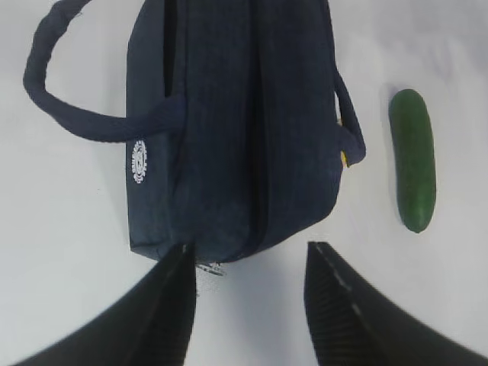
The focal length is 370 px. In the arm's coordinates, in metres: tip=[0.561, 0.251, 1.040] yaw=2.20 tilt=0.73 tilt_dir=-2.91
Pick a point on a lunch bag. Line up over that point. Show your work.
Lunch bag: pixel (229, 114)
Going straight down, the gripper lands at: (156, 277)
Offset right in the image ≈ 0.009 m
Offset up in the image ≈ 0.082 m
Image right, in the arm's axes = (cos(yaw), sin(yaw)) = (cos(2.20), sin(2.20)) = (-0.589, 0.808)
Image up, in the arm's axes = (-sin(yaw), cos(yaw)) = (-0.808, -0.589)
Move = offset right * image right + offset up * image up = 0.009 * (-0.589, 0.808) + 0.082 * (-0.808, -0.589) = (-0.072, -0.041) m
Target = tip + move = (0.561, 0.251) + (-0.072, -0.041) = (0.489, 0.210) m
Length of the move = sqrt((-0.072)^2 + (-0.041)^2) = 0.083 m
Lined up before the move (within 0.02 m)? 0.083 >= 0.02, so no
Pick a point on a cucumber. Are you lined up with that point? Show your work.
Cucumber: pixel (413, 169)
Going straight down, the gripper lands at: (156, 277)
Offset right in the image ≈ 0.270 m
Offset up in the image ≈ 0.121 m
Image right, in the arm's axes = (cos(yaw), sin(yaw)) = (cos(2.20), sin(2.20)) = (-0.589, 0.808)
Image up, in the arm's axes = (-sin(yaw), cos(yaw)) = (-0.808, -0.589)
Move = offset right * image right + offset up * image up = 0.270 * (-0.589, 0.808) + 0.121 * (-0.808, -0.589) = (-0.257, 0.147) m
Target = tip + move = (0.561, 0.251) + (-0.257, 0.147) = (0.304, 0.398) m
Length of the move = sqrt((-0.257)^2 + 0.147^2) = 0.296 m
Lined up (within 0.02 m)? 0.296 >= 0.02, so no
